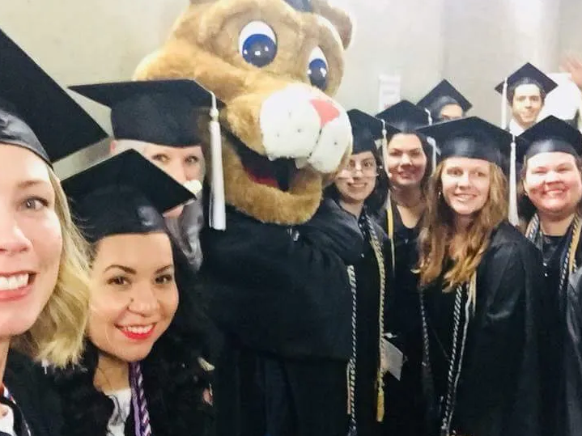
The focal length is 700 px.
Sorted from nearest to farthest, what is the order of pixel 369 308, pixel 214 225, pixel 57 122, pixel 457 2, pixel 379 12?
pixel 57 122, pixel 214 225, pixel 369 308, pixel 379 12, pixel 457 2

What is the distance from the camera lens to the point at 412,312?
2.65m

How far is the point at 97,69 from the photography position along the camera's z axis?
6.12 feet

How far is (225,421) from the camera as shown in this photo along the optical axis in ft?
6.61

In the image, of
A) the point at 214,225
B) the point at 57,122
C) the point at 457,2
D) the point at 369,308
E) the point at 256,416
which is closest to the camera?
the point at 57,122

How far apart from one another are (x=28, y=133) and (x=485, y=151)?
1.77 meters

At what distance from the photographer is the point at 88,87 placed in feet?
5.28

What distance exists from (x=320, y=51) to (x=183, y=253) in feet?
2.68

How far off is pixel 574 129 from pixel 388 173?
29.5 inches

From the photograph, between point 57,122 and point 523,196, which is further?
point 523,196

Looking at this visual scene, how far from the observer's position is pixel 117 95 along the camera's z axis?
5.46 ft

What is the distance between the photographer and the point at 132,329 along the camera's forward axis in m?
1.41

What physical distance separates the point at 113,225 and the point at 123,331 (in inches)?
8.5

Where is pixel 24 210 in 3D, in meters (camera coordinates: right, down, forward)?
(-0.40, -0.01, 1.05)

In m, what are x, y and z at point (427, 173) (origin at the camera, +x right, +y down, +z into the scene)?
(0.58, -0.19, 2.97)

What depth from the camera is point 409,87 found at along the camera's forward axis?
4.11m

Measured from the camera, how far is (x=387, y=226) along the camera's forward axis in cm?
277

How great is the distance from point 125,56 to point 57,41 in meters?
0.25

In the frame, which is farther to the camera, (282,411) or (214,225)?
(282,411)

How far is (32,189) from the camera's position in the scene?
3.44 ft

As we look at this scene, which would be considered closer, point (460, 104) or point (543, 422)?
point (543, 422)

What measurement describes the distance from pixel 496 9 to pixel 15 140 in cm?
478

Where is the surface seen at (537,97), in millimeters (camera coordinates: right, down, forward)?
(1445, -706, 4052)
